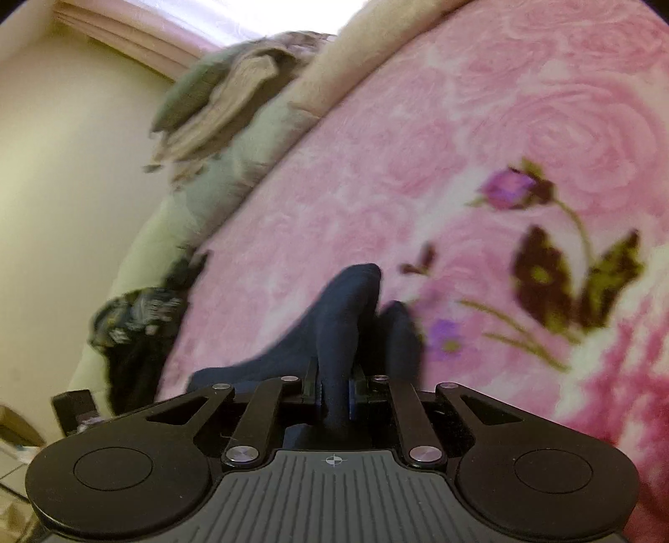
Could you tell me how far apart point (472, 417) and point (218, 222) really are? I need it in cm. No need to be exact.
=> About 96 centimetres
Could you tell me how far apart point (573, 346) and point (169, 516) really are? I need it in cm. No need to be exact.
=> About 13 centimetres
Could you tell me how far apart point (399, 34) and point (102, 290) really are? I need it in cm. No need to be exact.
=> About 133 centimetres
